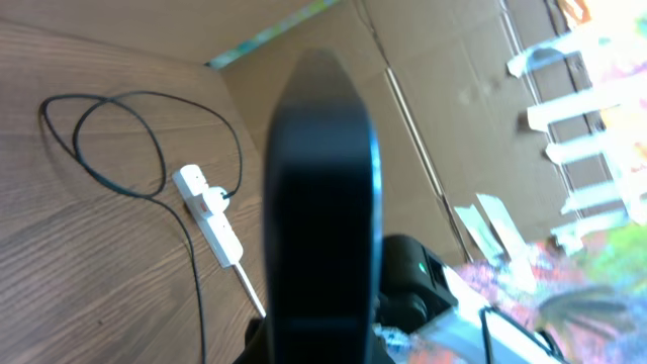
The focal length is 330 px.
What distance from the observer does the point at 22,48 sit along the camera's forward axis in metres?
0.44

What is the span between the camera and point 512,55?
0.81 meters

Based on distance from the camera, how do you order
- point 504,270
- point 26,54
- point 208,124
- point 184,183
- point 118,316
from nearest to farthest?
point 118,316 < point 26,54 < point 184,183 < point 208,124 < point 504,270

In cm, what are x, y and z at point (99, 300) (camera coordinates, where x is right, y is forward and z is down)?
(-27.5, 39.8, 14.5)

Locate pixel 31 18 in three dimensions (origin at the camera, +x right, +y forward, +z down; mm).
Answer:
(-406, 452, -227)

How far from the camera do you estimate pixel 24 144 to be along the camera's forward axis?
0.39 metres

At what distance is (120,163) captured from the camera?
510 mm

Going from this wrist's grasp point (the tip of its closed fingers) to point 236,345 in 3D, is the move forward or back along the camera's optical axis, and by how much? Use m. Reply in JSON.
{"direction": "back", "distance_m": 0.035}

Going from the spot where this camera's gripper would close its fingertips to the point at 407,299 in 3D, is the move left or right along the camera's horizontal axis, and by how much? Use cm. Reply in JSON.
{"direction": "right", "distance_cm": 7.1}

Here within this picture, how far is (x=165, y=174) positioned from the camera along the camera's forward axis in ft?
1.93

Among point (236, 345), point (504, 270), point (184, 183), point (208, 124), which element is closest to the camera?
point (236, 345)

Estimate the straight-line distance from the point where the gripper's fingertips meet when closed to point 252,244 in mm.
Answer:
689

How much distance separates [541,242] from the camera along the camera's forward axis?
2.957 ft

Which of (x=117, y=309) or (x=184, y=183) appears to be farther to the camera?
(x=184, y=183)

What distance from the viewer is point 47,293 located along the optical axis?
1.151 feet

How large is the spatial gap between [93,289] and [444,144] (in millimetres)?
817

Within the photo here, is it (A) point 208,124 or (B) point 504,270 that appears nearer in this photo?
(A) point 208,124

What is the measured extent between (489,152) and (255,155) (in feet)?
2.14

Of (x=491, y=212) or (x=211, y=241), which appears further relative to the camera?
(x=491, y=212)

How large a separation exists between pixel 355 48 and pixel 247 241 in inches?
22.70

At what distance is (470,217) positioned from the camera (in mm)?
922

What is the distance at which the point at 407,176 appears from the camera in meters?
0.93

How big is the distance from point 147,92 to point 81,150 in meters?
0.22

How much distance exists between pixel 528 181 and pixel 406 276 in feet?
2.51

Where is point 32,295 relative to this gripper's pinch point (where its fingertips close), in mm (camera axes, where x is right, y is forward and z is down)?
(-303, 244, 84)

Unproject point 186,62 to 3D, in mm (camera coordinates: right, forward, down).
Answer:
(-346, 819, -302)

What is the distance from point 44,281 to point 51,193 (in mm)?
107
